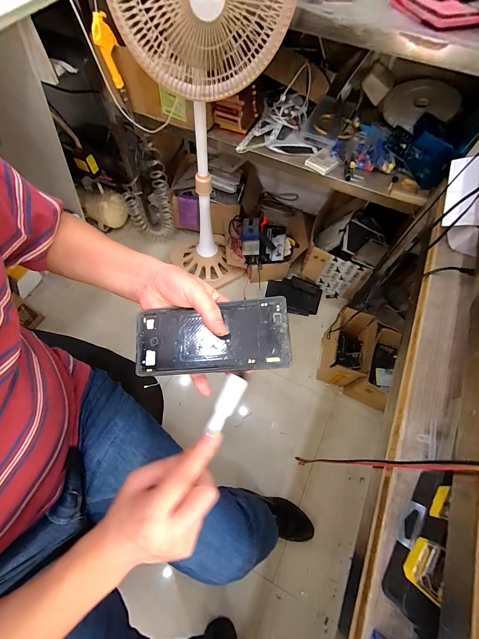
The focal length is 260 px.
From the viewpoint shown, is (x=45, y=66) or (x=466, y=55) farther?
(x=45, y=66)

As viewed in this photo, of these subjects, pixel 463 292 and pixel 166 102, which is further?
pixel 166 102

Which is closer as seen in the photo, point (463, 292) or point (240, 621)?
point (463, 292)

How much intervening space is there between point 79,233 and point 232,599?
100.7cm

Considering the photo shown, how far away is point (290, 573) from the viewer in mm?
710

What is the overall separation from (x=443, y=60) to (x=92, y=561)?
90.1cm

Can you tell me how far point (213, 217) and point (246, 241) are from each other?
0.219 m

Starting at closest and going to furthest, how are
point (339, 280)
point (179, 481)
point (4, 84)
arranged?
point (179, 481) → point (4, 84) → point (339, 280)

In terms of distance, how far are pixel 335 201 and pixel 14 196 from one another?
4.411 ft

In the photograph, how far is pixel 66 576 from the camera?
7.84 inches

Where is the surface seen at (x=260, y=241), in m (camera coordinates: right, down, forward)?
(0.083, -0.319, 1.149)

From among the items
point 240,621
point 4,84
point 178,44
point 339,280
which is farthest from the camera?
point 339,280

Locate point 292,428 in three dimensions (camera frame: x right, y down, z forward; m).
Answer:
(0.190, 0.409, 0.917)

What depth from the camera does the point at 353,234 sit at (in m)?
1.158

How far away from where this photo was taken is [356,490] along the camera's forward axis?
831 mm

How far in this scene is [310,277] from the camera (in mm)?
1178

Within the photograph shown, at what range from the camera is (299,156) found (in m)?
0.789

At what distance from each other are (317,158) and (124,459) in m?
0.860

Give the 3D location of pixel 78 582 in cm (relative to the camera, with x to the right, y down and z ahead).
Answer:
(-14.2, 23.3, 19.9)

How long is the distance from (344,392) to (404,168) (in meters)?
0.724

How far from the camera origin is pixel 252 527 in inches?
15.46

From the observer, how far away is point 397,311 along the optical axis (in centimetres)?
115.0

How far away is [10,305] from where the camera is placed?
0.264 metres
